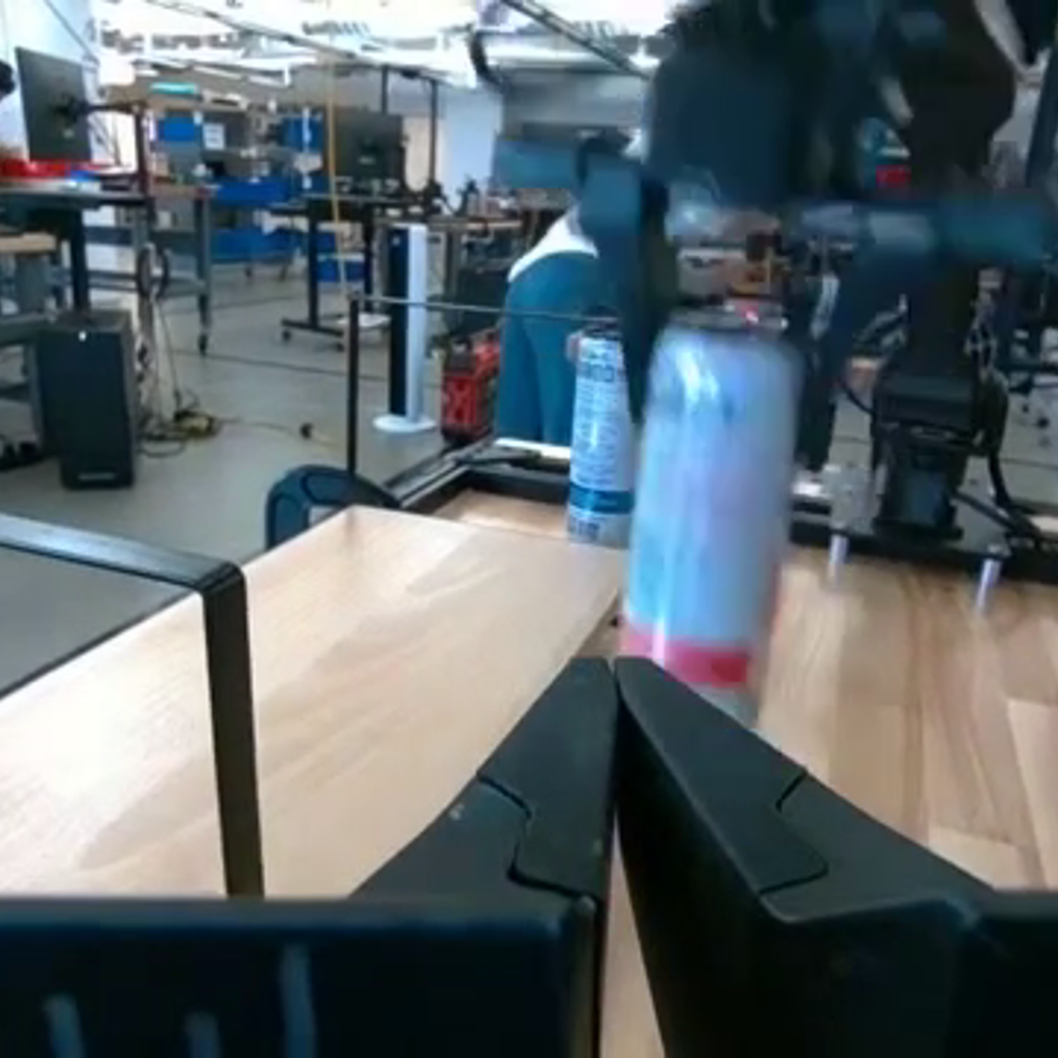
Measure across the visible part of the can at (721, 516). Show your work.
Physical size ≈ 5.4 cm
Opposite edges: (634, 507), (789, 524)
Size in pixels = √((789 − 634)² + (524 − 507)²) = 156 px
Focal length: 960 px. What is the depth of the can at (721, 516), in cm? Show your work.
Distance = focal length × physical size / size in pixels = 960 × 5.4 / 156 = 33.2 cm
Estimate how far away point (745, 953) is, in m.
0.062
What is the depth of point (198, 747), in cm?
35.4
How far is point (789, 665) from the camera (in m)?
0.547
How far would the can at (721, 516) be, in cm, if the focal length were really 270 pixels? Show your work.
Distance = focal length × physical size / size in pixels = 270 × 5.4 / 156 = 9.3 cm
